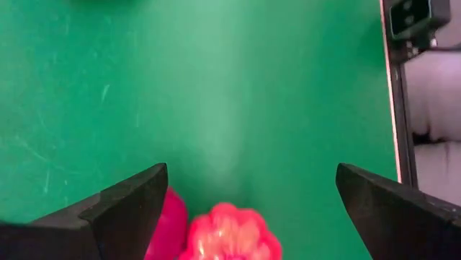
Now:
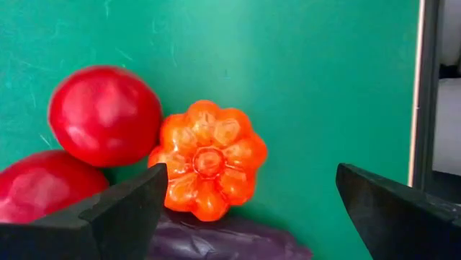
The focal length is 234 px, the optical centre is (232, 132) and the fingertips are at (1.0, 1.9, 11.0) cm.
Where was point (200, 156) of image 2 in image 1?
out of view
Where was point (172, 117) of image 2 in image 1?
[199, 224]
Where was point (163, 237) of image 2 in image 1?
out of view
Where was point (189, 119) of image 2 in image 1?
[214, 226]
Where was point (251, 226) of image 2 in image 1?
out of view
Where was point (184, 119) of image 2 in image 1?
[210, 226]
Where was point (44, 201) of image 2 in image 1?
out of view
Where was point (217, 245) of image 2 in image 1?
out of view
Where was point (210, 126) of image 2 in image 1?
[235, 234]
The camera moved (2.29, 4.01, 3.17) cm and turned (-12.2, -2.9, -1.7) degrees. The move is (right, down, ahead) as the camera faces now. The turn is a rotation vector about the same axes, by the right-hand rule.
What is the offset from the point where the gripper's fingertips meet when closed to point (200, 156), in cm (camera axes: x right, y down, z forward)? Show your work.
Match in image 1: out of view, so can't triangulate
Depth ~ 15.3 cm
Right of the camera = (x - centre x) * depth / focal length = (200 - 232) * 15.3 / 234 = -2.1 cm
Down from the camera = (y - centre y) * depth / focal length = (156 - 132) * 15.3 / 234 = 1.6 cm
From the fingertips = (right, down, depth) - fingertips = (-2.1, 1.6, 15.3) - (1.0, 1.9, 11.0) = (-3.1, -0.3, 4.3) cm
Between the fingers? no
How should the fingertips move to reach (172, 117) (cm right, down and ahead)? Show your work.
Match in image 1: (199, 224)
Lens distortion: small
Corrected for the turn = (199, 224) rotated by (12.2, 2.9, 1.7) degrees = (211, 169)
Disparity in y = 169 - 117 = 52 px
Pixels from centre = 169 - 132 = 37 px
Depth = (focal length * move down - pixels from centre * move ahead) / disparity = (234 * 4.01 - 37 * 3.17) / 52 = (938.34 - 117.29) / 52 = 821.05 / 52 = 15.8 cm
Right of the camera = (x - centre x) * depth / focal length = (172 - 232) * 15.8 / 234 = -4.1 cm
Down from the camera = (y - centre y) * depth / focal length = (117 - 132) * 15.8 / 234 = -1.0 cm
From the fingertips = (right, down, depth) - fingertips = (-4.1, -1.0, 15.8) - (1.0, 1.9, 11.0) = (-5.1, -2.9, 4.8) cm
Between the fingers? no
